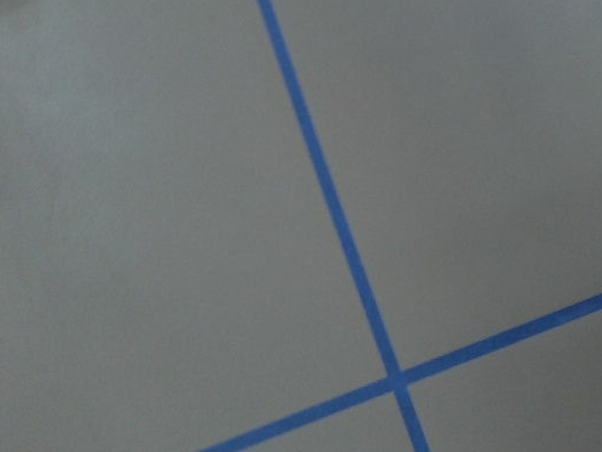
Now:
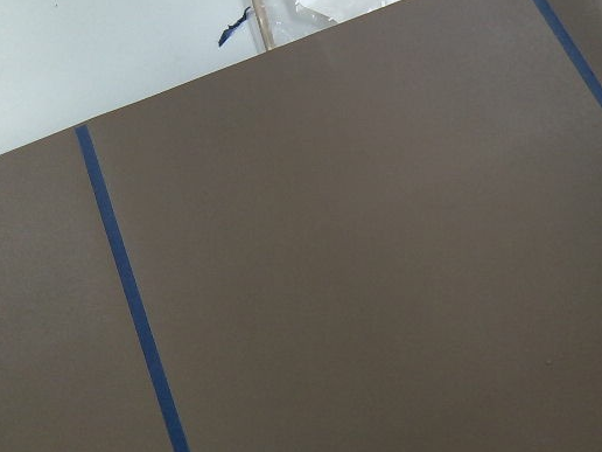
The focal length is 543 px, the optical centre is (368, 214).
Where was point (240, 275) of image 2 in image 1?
[383, 45]
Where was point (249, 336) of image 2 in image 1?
[392, 104]
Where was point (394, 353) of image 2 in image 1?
[539, 123]
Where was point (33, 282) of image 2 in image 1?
[179, 48]
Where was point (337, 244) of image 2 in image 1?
[482, 16]
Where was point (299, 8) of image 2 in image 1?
out of view
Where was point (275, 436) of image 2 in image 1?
[420, 195]
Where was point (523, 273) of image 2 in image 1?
out of view
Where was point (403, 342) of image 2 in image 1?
[547, 113]
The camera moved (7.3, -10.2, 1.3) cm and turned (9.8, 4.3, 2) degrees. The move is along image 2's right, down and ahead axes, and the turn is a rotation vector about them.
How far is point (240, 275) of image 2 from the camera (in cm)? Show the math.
In image 1: (383, 45)
Lens distortion: small
With the camera's turn undone = (383, 45) rotated by (-9.8, -4.3, -2) degrees = (338, 143)
Shift in y = 143 - 275 = -132 px
Pixels from centre = 143 - 214 = -71 px
Depth = (focal length × move down - pixels from centre × move ahead) / shift = (543 × (-10.2) - (-71) × 1.3) / (-132) = (-5538.6 - (-92.3)) / (-132) = -5446.3 / (-132) = 41.3 cm
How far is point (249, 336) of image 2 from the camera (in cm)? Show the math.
In image 1: (392, 104)
Lens distortion: small
With the camera's turn undone = (392, 104) rotated by (-9.8, -4.3, -2) degrees = (349, 198)
Shift in y = 198 - 336 = -138 px
Pixels from centre = 198 - 214 = -16 px
Depth = (focal length × move down - pixels from centre × move ahead) / shift = (543 × (-10.2) - (-16) × 1.3) / (-138) = (-5538.6 - (-20.8)) / (-138) = -5517.8 / (-138) = 40.0 cm
